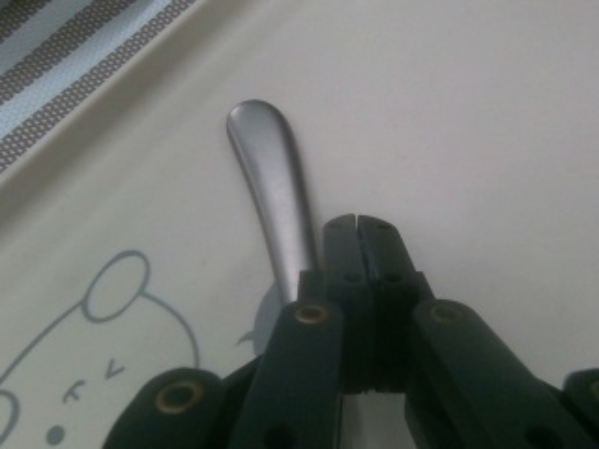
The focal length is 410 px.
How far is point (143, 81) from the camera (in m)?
0.126
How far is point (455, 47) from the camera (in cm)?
13.7
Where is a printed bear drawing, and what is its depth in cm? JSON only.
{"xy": [98, 328], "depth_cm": 11.0}
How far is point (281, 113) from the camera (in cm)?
12.9
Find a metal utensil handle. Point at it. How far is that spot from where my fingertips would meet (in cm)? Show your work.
Where the fingertips would meet: pixel (351, 251), depth ≈ 11.4 cm
Metal utensil handle: pixel (270, 184), depth ≈ 11.8 cm
Ahead = object depth - fingertip depth = 11.8 - 11.4 = 0.4 cm
Right of the fingertips ≈ -2.3 cm
Down from the fingertips ≈ -1.9 cm
Distance = sqrt(ahead^2 + right^2 + down^2) = sqrt(0.4^2 + (-2.3)^2 + (-1.9)^2) = 3.0 cm
